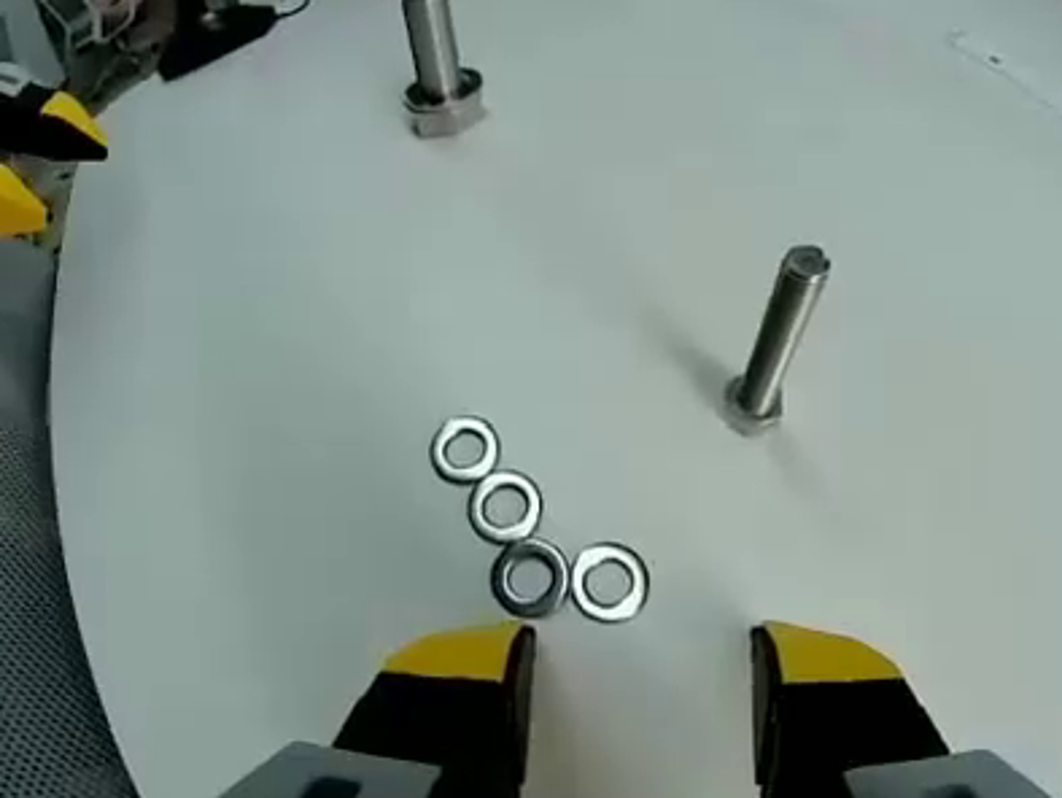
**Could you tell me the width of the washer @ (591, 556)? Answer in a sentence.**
It measures about 0.7 inches.

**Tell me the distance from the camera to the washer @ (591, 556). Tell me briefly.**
Depth: 5.4 inches.

